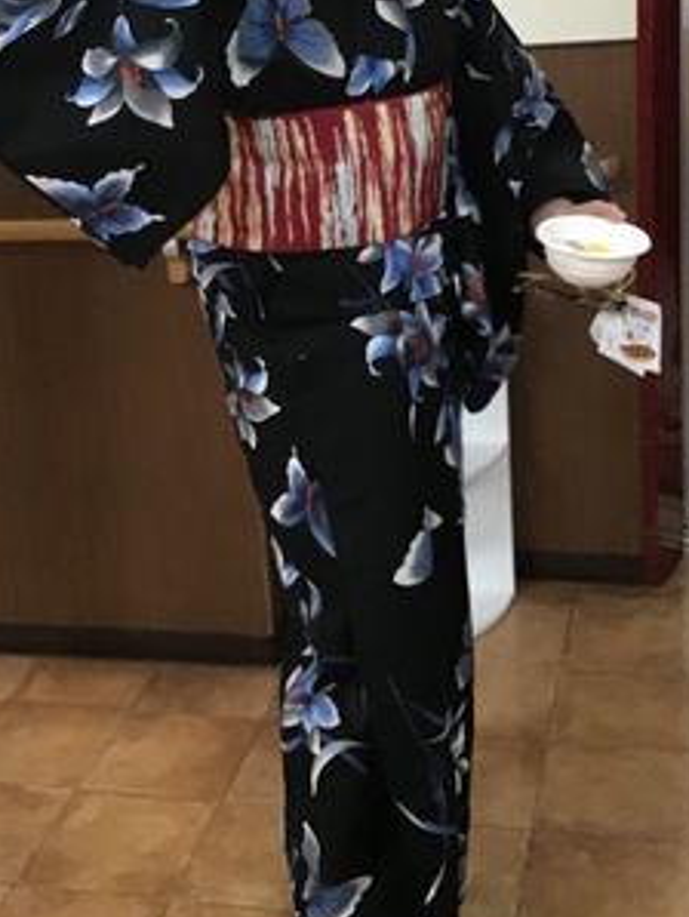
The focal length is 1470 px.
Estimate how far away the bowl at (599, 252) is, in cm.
150.0
